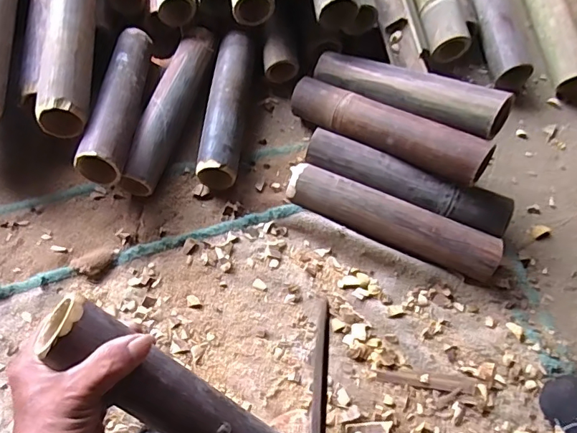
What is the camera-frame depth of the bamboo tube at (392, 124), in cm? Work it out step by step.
Edge pixels: (291, 96), (486, 167)
Actual span parallel to the image plane: about 27.5 cm
Span in the image = sqrt((486 - 291)^2 + (167 - 96)^2) = 208 px
Focal length: about 470 px
Distance from the camera = focal length * actual span / span in the image = 470 * 27.5 / 208 = 62.1 cm
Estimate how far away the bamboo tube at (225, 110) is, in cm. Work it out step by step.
Edge pixels: (239, 31), (213, 191)
Actual span parallel to the image plane: about 23.2 cm
Span in the image = sqrt((239 - 213)^2 + (191 - 31)^2) = 162 px
Distance from the camera = focal length * actual span / span in the image = 470 * 23.2 / 162 = 67.3 cm
